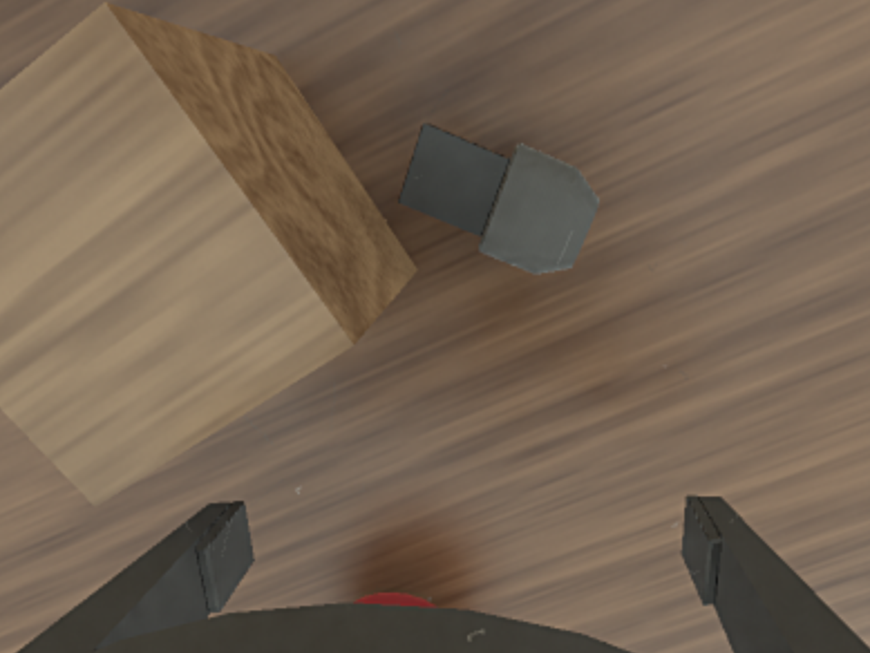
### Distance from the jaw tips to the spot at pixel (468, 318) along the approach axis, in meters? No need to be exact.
0.04m along the approach axis.

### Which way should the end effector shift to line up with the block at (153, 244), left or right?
Going by the photo, left.

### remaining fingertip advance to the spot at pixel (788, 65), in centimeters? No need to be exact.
3cm in the pointing direction.

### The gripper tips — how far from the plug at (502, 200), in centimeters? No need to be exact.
Around 6cm, I'd say.

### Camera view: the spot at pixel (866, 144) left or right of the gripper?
That's right.

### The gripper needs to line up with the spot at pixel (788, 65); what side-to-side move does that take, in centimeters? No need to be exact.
Looks like 6cm to the right.

